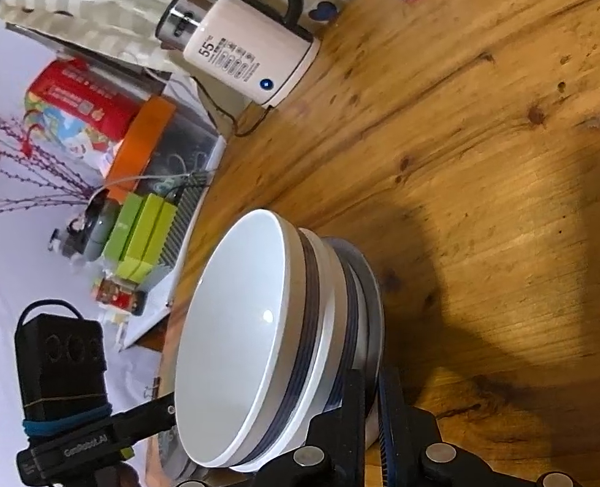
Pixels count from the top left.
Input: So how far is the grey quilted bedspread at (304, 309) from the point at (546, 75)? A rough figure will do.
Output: I can't find the grey quilted bedspread in this picture.
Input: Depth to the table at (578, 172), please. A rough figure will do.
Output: Around 5 inches.
